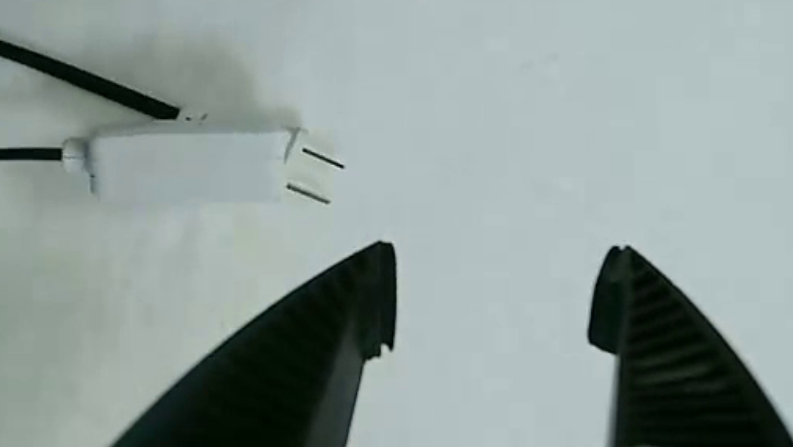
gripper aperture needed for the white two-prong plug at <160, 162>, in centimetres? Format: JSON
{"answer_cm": 2.5}
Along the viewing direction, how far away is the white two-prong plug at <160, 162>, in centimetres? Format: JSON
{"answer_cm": 22.1}
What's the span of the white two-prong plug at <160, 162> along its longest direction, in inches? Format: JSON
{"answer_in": 3.3}
